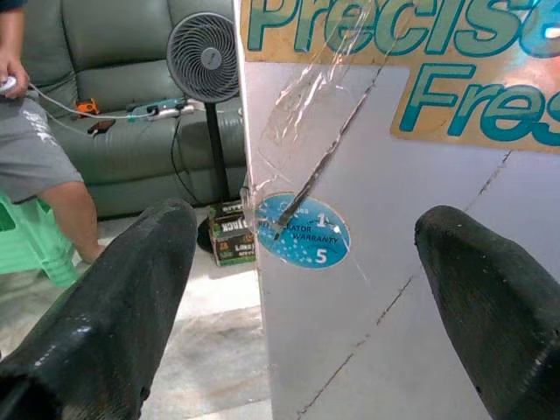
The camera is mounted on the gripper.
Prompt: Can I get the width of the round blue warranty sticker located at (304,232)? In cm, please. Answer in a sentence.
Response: I'd put it at 7.4 cm.

